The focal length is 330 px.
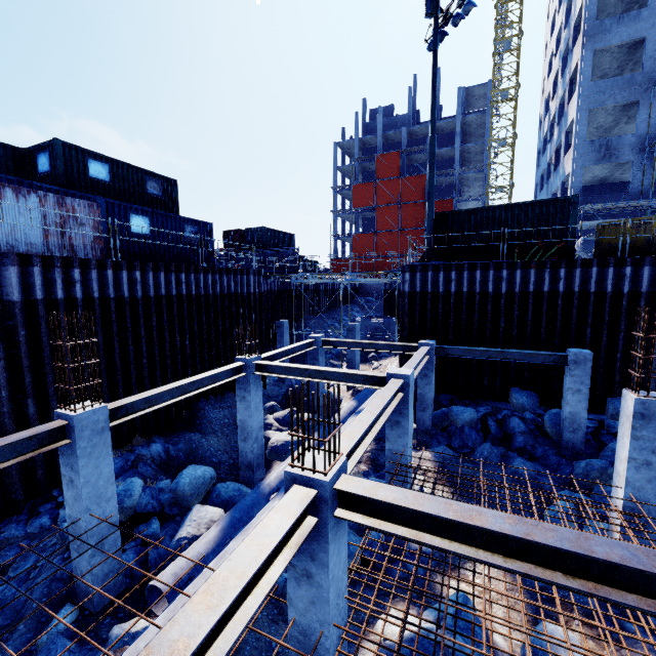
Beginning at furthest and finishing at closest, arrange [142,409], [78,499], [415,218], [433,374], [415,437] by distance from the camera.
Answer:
[415,218]
[415,437]
[433,374]
[142,409]
[78,499]

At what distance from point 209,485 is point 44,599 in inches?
158

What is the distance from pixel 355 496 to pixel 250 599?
152cm

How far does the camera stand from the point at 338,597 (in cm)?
429

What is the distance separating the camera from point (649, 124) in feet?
74.2

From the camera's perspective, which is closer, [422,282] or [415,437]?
[415,437]

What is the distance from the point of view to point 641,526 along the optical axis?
21.2 ft

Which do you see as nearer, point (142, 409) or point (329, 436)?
point (329, 436)

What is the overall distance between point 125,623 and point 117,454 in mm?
6284

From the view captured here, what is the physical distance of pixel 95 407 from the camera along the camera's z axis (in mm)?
6242

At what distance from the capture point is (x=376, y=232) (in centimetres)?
5425

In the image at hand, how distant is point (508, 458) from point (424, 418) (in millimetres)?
3150

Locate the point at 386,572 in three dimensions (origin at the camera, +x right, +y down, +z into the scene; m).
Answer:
(1.56, 6.48, 8.70)

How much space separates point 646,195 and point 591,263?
59.1 feet

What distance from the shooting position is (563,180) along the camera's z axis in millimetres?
27891

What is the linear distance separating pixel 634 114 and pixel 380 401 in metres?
35.0

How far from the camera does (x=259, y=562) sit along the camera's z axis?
9.44ft

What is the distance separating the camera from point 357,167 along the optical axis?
5562cm

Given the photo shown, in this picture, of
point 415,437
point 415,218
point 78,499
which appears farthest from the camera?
point 415,218

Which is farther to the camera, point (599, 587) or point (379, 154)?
point (379, 154)

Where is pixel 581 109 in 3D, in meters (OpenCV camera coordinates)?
(18.72, -16.15, 24.20)

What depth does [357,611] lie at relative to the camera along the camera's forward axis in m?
7.46

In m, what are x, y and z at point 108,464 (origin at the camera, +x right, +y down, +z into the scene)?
(-4.33, 2.70, 6.46)
